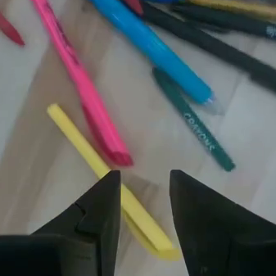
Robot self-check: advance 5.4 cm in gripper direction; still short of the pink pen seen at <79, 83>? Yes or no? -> Yes.
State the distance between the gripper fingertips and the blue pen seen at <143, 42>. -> 10.3 cm.
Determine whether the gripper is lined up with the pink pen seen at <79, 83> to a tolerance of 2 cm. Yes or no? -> No.
